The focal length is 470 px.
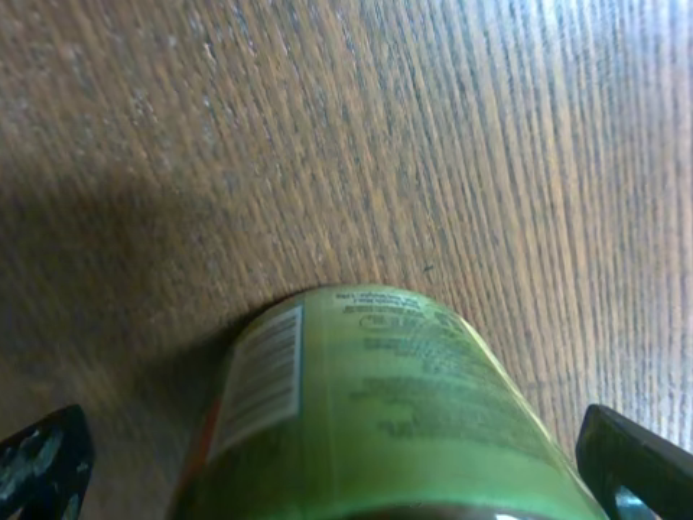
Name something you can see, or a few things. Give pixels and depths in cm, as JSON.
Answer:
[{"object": "green can", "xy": [378, 412], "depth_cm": 5.8}]

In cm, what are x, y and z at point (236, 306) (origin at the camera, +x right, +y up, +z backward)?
(-2.4, -1.0, -10.2)

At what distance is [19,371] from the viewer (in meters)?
0.103

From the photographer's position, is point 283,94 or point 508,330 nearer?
point 283,94

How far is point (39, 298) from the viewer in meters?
0.097

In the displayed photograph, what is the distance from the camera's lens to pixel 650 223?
0.339ft

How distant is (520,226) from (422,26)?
45mm

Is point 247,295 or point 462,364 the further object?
point 247,295

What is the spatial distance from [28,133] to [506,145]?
0.302 feet

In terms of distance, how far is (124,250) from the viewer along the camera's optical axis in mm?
95

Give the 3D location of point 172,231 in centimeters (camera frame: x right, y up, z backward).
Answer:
(-3.5, 0.6, -9.5)

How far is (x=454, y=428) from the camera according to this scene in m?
0.056

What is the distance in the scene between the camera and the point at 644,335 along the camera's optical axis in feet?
0.373

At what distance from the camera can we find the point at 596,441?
89 mm

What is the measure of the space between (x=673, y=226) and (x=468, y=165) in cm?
5.0

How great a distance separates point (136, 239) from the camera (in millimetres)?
95

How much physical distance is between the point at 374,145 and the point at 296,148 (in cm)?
1.5
